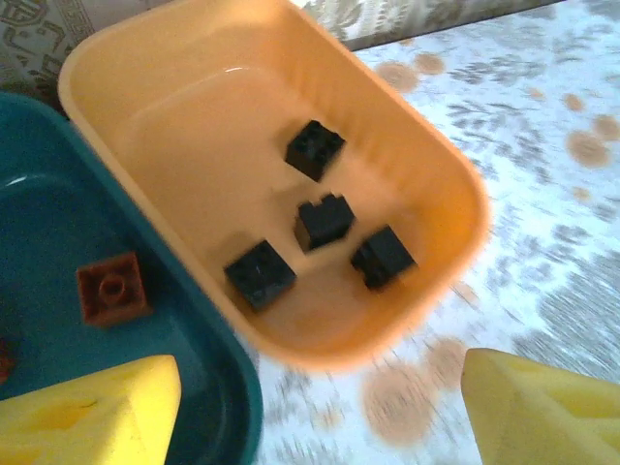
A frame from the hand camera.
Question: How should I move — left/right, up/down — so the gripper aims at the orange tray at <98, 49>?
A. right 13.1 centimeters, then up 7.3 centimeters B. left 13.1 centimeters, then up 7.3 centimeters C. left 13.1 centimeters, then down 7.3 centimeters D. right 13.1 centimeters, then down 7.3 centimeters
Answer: B.

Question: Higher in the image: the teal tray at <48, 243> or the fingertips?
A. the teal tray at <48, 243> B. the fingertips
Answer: A.

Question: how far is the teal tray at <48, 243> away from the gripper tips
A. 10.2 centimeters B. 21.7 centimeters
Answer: B.

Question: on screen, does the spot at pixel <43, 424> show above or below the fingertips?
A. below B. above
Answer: A.

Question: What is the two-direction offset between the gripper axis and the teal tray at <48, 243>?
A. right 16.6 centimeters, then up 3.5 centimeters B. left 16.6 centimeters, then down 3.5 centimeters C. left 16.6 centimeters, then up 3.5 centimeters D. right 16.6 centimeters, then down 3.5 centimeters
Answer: B.

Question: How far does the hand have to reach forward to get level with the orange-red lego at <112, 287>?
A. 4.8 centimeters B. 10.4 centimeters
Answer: B.

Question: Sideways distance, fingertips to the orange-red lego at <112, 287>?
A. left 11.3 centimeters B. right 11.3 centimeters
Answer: A.

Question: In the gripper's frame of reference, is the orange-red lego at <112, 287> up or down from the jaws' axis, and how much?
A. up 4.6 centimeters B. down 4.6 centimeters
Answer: B.

